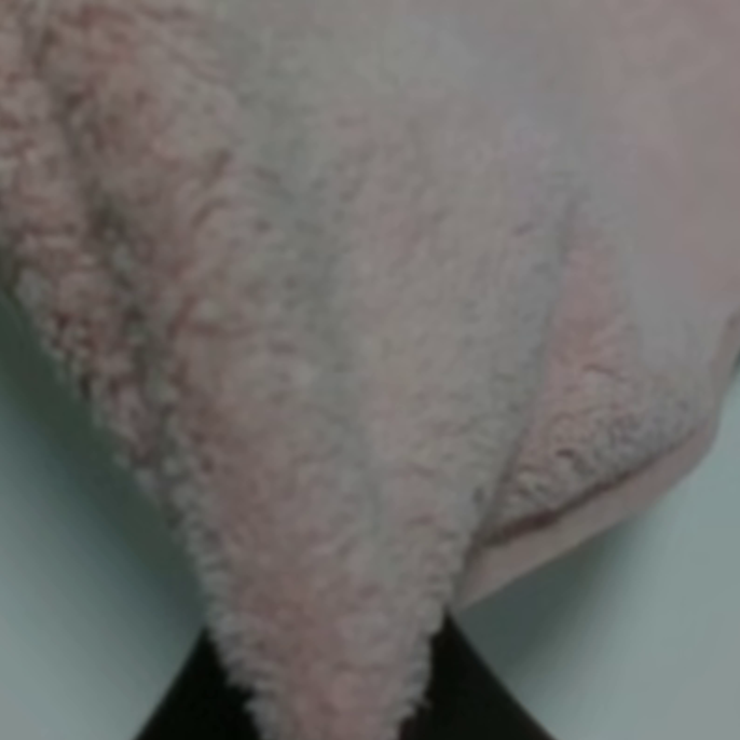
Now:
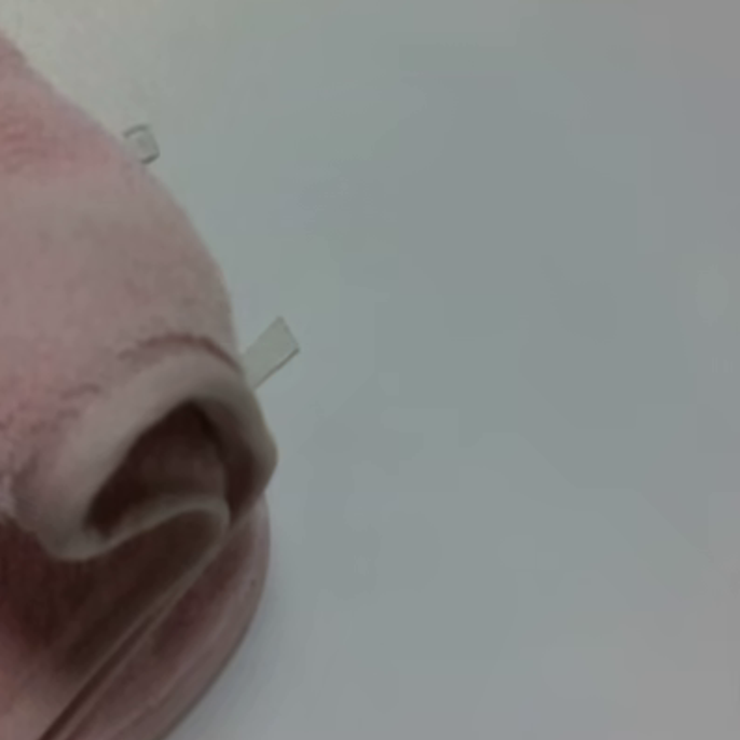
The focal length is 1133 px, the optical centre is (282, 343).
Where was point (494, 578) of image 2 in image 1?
out of view
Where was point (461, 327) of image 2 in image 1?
out of view
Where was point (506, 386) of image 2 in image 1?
out of view
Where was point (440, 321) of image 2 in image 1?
out of view
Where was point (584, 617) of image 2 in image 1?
out of view
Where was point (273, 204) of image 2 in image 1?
out of view
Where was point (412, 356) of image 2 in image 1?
out of view
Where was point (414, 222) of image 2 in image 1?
out of view
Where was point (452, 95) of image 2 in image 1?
out of view
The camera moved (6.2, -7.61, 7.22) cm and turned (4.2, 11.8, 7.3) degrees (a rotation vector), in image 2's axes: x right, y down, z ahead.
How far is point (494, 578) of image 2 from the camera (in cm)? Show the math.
Same point in image 1: out of view, so can't triangulate
Depth by eye ≈ 23.4 cm
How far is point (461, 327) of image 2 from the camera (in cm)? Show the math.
Same point in image 1: out of view, so can't triangulate
Depth by eye ≈ 23.4 cm
